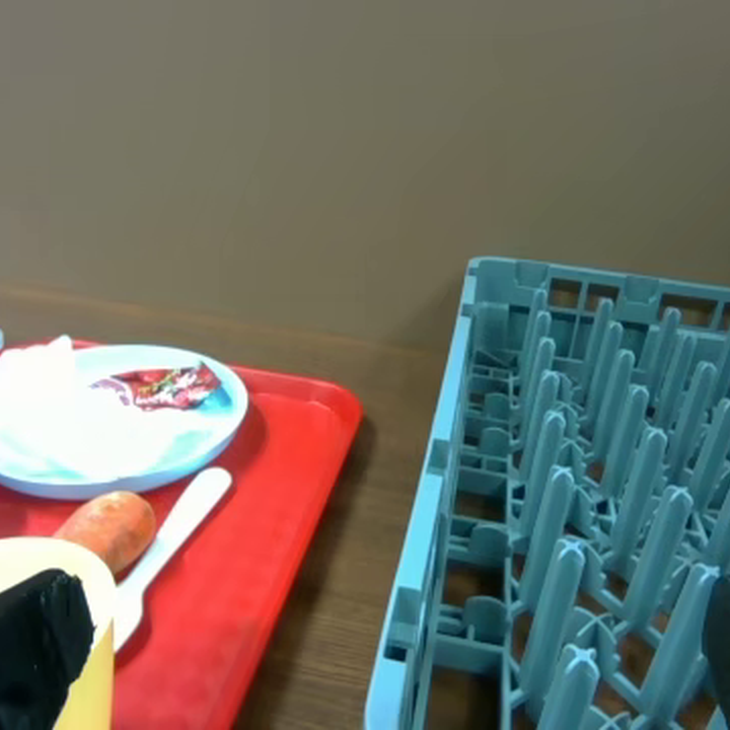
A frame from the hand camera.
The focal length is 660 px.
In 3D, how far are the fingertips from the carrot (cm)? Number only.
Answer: 27
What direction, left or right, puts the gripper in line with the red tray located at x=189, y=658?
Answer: left
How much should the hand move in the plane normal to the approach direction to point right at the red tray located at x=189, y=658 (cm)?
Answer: left 9 and down 17
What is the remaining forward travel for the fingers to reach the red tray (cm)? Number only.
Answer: 14
